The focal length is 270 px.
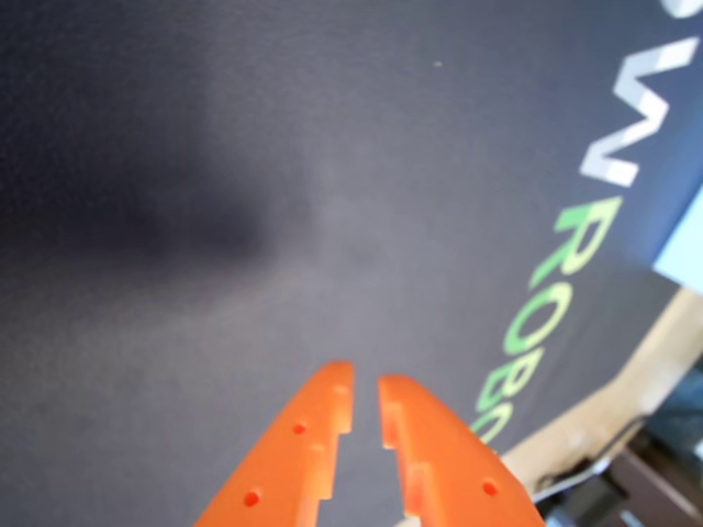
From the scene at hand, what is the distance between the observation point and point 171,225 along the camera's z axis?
0.103 m

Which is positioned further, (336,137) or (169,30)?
(336,137)

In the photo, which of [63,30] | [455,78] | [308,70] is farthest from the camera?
[455,78]

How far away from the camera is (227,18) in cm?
8.6

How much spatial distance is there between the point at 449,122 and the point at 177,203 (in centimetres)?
13.2

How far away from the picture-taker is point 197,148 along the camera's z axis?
96 millimetres

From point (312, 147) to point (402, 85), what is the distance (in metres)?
0.050

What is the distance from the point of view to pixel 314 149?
11.4 centimetres

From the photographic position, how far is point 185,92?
88 millimetres

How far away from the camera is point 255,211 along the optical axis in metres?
0.114

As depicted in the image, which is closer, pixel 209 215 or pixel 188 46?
pixel 188 46

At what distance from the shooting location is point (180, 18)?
3.18 inches

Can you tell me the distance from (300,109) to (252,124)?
0.020 m

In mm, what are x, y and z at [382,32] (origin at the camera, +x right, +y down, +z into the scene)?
(16, -92, 107)

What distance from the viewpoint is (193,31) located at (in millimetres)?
83

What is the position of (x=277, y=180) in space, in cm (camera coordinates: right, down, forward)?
(-2.8, -3.5, 11.3)

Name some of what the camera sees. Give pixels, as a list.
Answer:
- lettering (557, 299)
